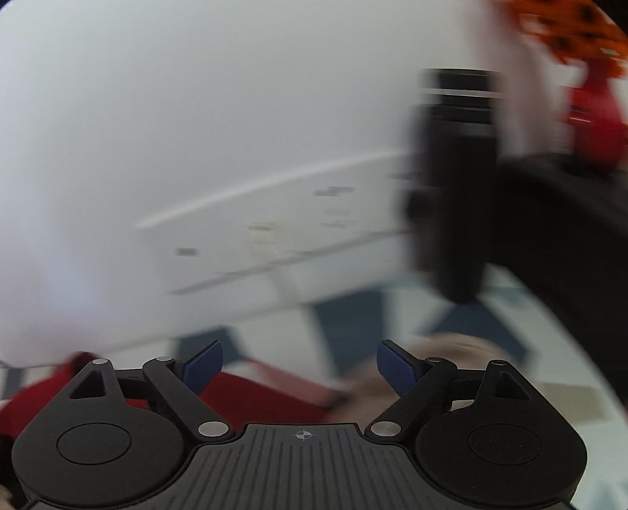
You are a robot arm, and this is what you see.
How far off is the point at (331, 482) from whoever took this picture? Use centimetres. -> Approx. 4.2 cm
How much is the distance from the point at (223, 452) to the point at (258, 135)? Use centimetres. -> Approx. 23.8 cm
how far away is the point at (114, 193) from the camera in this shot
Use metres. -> Approx. 0.237 m
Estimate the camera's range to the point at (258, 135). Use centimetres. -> Approx. 23.2 cm
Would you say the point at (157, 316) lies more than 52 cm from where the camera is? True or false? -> False
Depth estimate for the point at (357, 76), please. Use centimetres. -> Approx. 21.1 cm
